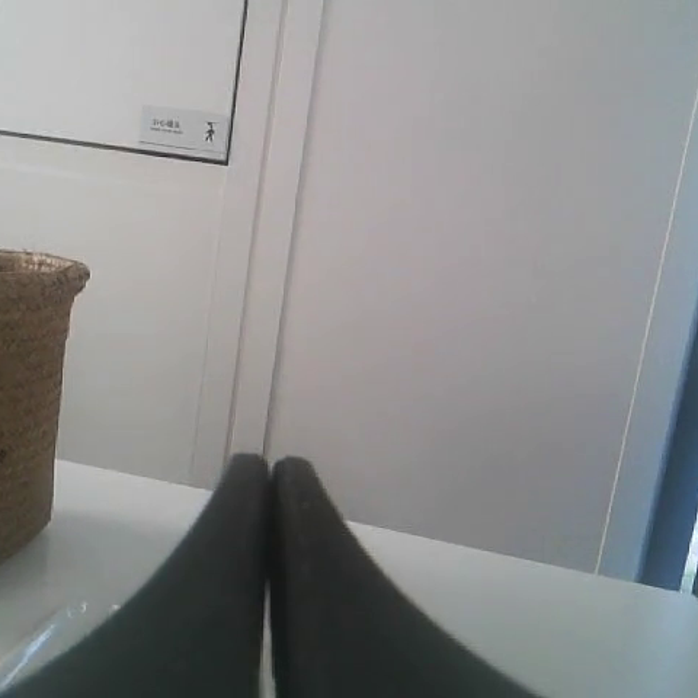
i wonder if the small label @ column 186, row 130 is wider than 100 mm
nope
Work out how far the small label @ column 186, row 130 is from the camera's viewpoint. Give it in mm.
~1123 mm
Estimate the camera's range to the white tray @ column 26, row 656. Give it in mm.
~495 mm
